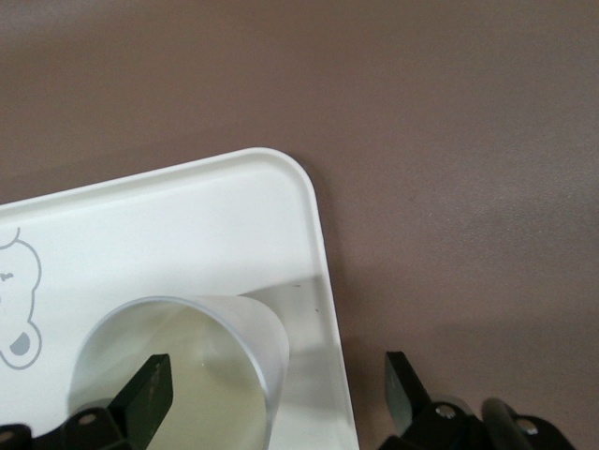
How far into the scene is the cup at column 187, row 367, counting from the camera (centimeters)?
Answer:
19.6
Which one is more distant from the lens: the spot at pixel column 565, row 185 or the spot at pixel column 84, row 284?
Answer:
spot at pixel column 84, row 284
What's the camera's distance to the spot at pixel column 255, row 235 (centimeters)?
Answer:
20.6
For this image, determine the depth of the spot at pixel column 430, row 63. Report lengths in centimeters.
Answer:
20.0
